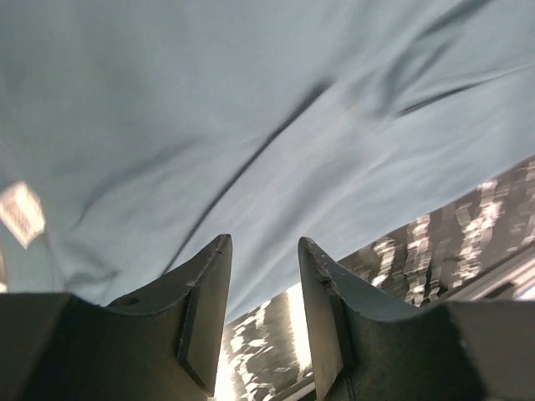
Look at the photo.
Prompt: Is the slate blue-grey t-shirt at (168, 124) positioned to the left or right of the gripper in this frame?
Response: Left.

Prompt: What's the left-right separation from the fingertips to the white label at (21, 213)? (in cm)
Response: Left: 12.8 cm.

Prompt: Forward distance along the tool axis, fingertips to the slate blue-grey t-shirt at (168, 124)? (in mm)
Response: 76 mm.

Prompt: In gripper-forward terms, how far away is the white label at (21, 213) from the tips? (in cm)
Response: 2.3 cm.

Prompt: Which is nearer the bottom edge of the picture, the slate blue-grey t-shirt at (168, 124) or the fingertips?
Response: The fingertips.

